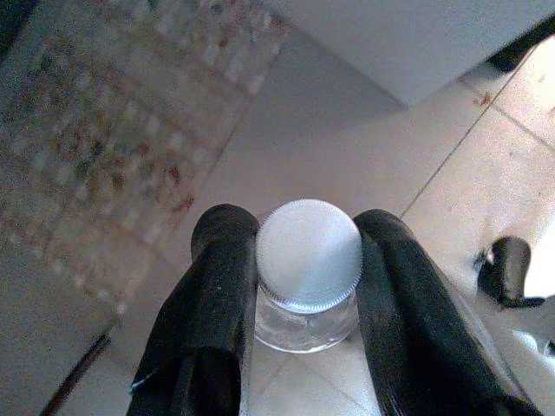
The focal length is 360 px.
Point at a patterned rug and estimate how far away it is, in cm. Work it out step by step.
Pixel: (140, 87)
Opposite edges: (30, 68), (209, 171)
Apparent size = √((209 − 30)² + (171 − 68)²) = 207 px
Actual size ≈ 42.0 cm
Depth = focal length × actual size / apparent size = 360 × 42.0 / 207 = 73.0 cm
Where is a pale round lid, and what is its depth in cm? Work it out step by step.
Pixel: (309, 242)
Opposite edges: (306, 199), (312, 312)
Apparent size = √((312 − 306)² + (312 − 199)²) = 113 px
Actual size ≈ 2.8 cm
Depth = focal length × actual size / apparent size = 360 × 2.8 / 113 = 8.9 cm
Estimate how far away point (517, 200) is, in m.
0.647
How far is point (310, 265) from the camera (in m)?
0.086
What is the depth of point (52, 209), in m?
0.724
